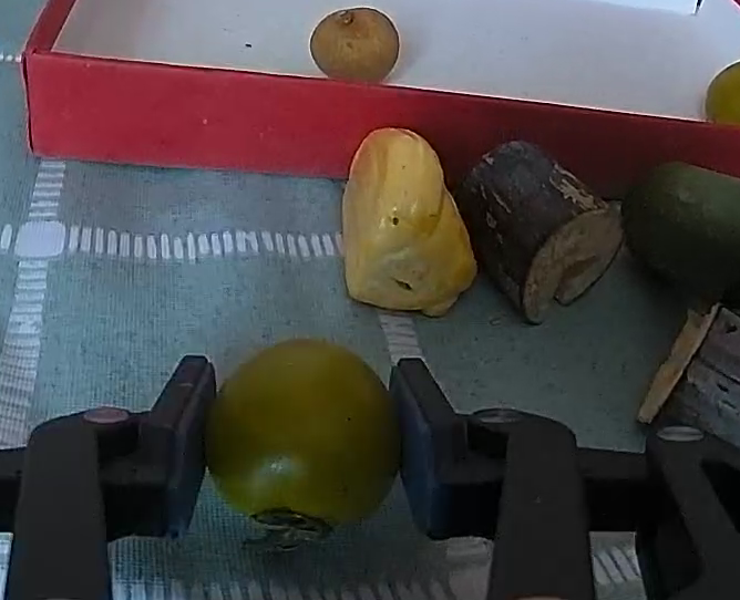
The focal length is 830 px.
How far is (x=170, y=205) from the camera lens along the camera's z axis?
0.22 m

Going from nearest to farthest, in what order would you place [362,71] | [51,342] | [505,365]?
[51,342] → [505,365] → [362,71]

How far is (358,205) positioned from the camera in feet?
0.67

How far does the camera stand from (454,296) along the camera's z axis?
207 mm

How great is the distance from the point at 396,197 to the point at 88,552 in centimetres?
13.3

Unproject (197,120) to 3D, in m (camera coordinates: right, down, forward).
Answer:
(-0.047, -0.049, 0.221)

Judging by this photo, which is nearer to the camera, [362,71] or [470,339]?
[470,339]

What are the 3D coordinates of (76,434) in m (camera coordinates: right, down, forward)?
(-0.036, 0.018, 0.099)

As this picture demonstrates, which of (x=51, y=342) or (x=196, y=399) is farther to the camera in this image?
(x=51, y=342)

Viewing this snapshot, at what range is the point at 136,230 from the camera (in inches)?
8.39

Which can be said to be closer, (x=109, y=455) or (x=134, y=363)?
(x=109, y=455)

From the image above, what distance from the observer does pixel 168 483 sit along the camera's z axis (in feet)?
0.34

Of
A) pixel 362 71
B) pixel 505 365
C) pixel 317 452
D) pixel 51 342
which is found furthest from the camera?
pixel 362 71

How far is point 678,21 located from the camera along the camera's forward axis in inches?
15.88

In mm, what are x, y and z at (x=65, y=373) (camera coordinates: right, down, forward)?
(-65, 17, 172)

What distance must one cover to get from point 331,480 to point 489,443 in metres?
0.03

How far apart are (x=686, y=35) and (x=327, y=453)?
1.136 feet

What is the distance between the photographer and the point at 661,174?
218 mm

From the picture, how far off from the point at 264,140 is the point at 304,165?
0.01m

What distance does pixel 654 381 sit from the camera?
199mm

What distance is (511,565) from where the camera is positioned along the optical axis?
0.08 meters

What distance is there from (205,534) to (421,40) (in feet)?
0.79

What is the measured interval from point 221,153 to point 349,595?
134 mm
